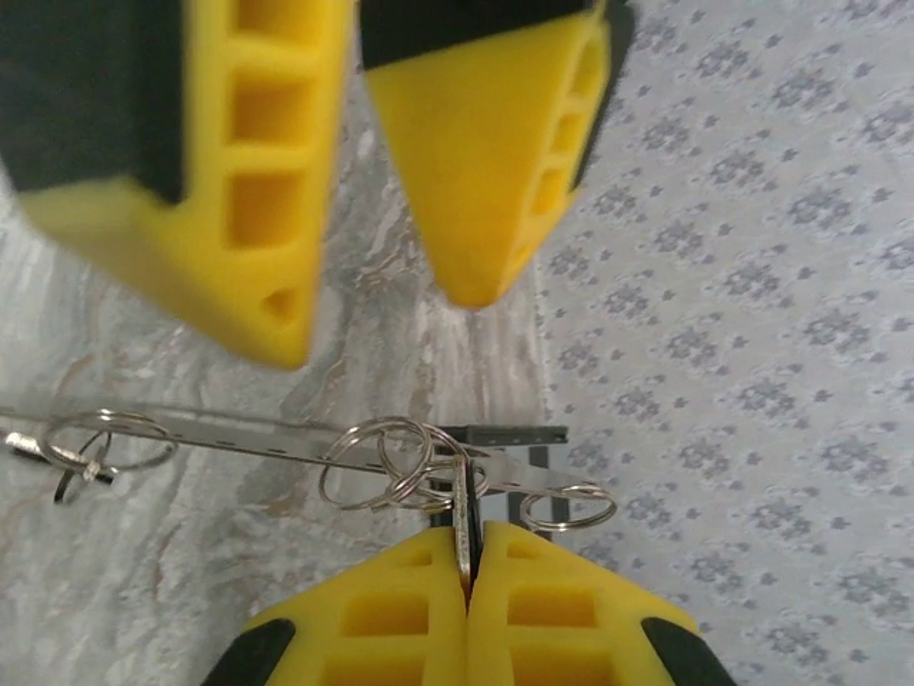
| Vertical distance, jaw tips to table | 0.265 m |
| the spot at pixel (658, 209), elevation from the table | 0.146 m |
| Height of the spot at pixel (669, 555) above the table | 0.115 m |
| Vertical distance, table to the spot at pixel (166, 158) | 0.272 m |
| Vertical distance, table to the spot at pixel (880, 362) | 0.321 m |
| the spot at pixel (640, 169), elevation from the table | 0.132 m |
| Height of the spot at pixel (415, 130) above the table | 0.248 m |
